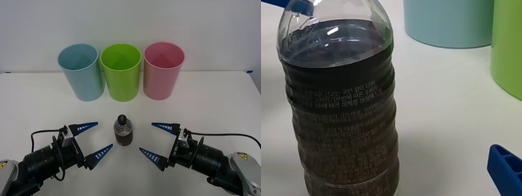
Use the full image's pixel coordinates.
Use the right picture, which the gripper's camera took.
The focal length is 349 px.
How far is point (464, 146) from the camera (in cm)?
28.8
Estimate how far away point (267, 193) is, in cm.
26.0
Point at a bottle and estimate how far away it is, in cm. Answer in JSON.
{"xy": [339, 80], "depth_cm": 18.2}
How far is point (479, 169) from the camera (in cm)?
26.2
